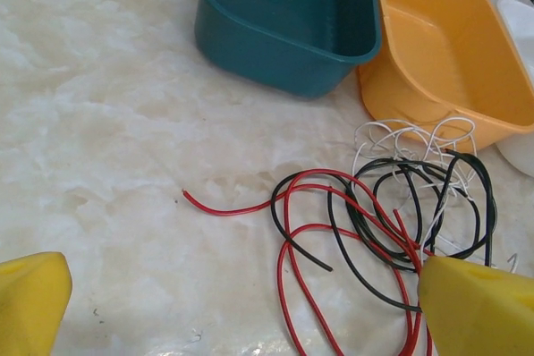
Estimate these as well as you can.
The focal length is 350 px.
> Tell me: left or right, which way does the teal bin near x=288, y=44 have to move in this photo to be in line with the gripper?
Left
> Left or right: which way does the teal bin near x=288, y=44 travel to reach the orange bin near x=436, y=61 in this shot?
Right
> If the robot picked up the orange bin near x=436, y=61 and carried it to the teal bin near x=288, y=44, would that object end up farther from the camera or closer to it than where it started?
Closer
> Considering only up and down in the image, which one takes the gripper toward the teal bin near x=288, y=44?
Up
